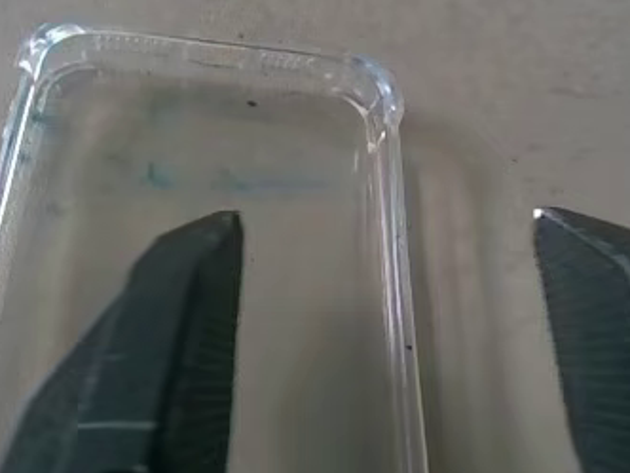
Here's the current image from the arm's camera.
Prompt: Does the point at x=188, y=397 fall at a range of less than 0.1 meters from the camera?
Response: yes

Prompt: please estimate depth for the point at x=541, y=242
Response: 0.12 meters

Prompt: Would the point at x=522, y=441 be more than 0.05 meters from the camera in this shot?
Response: yes

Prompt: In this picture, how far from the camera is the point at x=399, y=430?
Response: 0.11 meters

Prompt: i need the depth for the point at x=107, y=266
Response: 0.11 meters

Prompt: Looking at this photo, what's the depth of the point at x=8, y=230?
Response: 0.11 meters

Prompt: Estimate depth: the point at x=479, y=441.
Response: 0.11 meters

